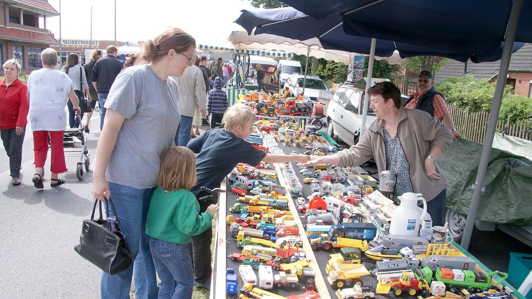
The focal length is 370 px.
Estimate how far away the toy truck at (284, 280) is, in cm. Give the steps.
Endpoints: (274, 278), (298, 279)
Real span: about 13.3 cm
Span in the image = sqrt((298 - 274)^2 + (279 - 278)^2) = 24 px
Depth = focal length * real span / span in the image = 370 * 13.3 / 24 = 205.0 cm
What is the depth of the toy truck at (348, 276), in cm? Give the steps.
Endpoints: (329, 270), (369, 274)
Real span: about 21.8 cm
Span in the image = sqrt((369 - 329)^2 + (274 - 270)^2) = 40 px
Depth = focal length * real span / span in the image = 370 * 21.8 / 40 = 201.7 cm
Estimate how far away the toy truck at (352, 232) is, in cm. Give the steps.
Endpoints: (329, 230), (376, 231)
Real span: about 30.3 cm
Span in the image = sqrt((376 - 329)^2 + (231 - 230)^2) = 47 px
Depth = focal length * real span / span in the image = 370 * 30.3 / 47 = 238.5 cm
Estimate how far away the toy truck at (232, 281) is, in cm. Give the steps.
Endpoints: (231, 268), (232, 295)
Real span: about 14.0 cm
Span in the image = sqrt((232 - 231)^2 + (295 - 268)^2) = 27 px
Depth = focal length * real span / span in the image = 370 * 14.0 / 27 = 191.9 cm
